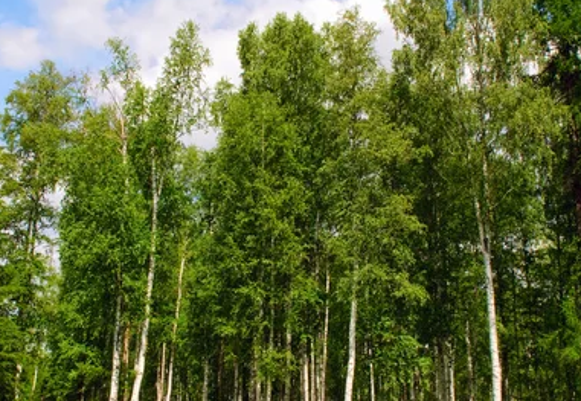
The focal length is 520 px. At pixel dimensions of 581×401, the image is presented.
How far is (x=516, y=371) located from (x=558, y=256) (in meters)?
9.31

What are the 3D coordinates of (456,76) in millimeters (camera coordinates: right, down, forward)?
(6200, -4657, 20459)

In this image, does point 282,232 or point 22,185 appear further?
point 22,185

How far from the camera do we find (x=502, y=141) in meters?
19.9

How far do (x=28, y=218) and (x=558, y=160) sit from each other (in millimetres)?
23908

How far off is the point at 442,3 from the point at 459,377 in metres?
27.7

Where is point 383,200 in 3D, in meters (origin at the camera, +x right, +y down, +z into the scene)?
(3.52, 0.00, 20.59)

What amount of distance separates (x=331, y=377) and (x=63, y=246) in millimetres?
21595

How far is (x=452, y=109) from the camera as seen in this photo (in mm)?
20576

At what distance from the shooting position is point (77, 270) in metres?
21.2

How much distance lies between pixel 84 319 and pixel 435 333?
48.5ft

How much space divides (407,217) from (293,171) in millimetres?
5040

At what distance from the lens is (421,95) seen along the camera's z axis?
70.7 ft

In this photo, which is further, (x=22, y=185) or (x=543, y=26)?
(x=22, y=185)

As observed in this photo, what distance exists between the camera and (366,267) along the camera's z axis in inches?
758

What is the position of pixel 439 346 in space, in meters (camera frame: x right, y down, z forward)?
(6.23, 6.18, 22.88)

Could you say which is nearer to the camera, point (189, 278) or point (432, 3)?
point (432, 3)

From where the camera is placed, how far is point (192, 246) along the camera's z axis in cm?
2710

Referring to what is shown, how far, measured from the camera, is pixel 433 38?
2116 cm

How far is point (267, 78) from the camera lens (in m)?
23.8

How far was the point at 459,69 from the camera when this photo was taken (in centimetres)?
2053
